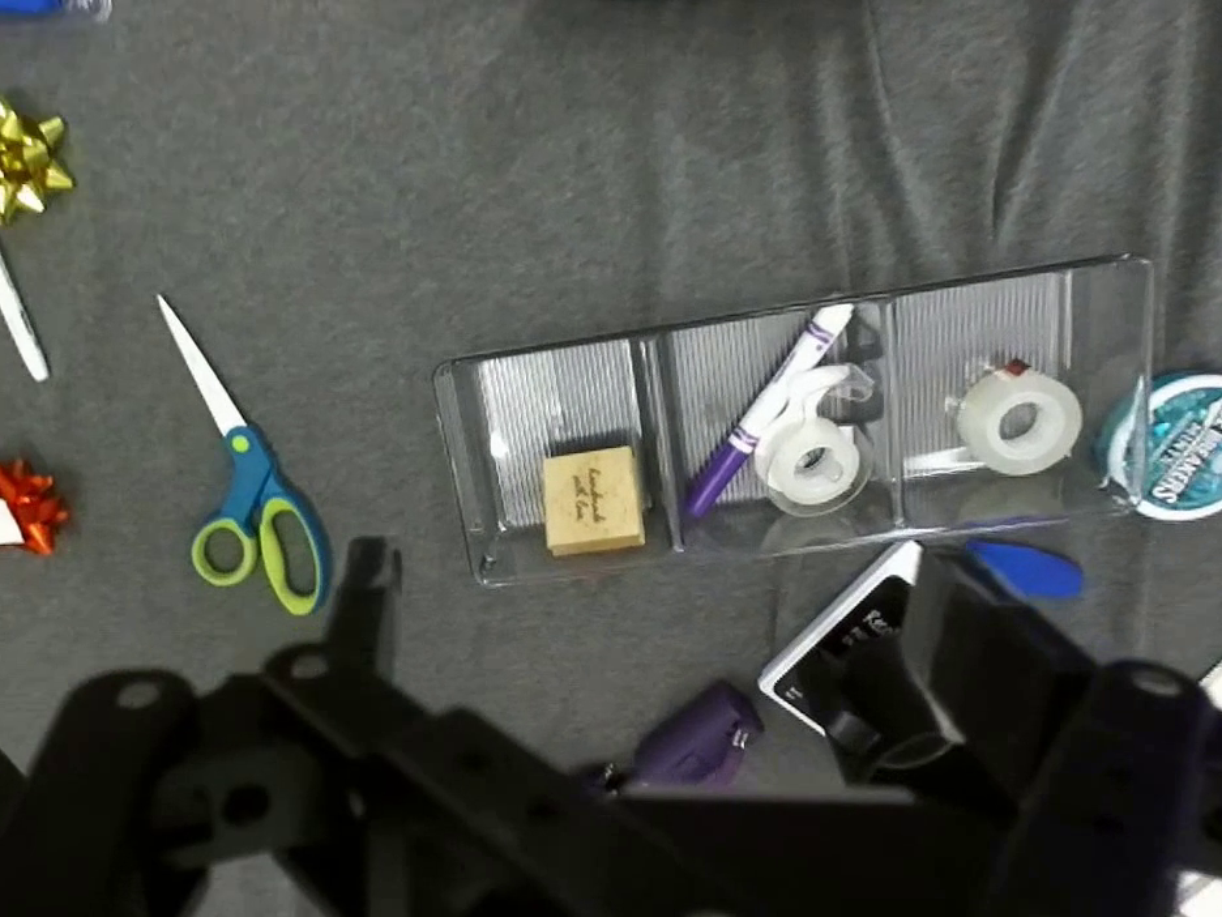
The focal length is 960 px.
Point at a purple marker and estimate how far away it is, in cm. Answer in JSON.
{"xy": [825, 328], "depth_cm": 50.1}
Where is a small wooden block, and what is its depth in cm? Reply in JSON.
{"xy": [593, 498], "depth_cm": 52.0}
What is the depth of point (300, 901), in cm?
68.5
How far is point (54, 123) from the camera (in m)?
0.522
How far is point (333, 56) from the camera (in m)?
0.496
